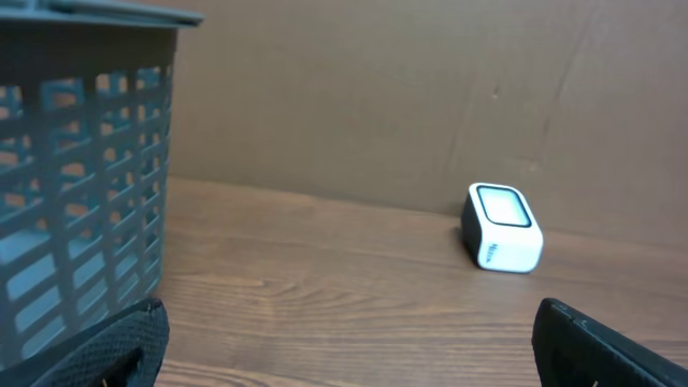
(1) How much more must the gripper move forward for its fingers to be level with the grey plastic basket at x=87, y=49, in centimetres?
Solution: The grey plastic basket at x=87, y=49: 12.6 centimetres.
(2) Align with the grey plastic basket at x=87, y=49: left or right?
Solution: My answer: left.
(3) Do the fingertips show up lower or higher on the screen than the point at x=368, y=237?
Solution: In the image, the fingertips appear lower than the point at x=368, y=237.
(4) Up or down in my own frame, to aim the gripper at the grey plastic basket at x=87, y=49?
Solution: Move up.
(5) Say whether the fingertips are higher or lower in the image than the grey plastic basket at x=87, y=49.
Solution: In the image, the fingertips appear lower than the grey plastic basket at x=87, y=49.
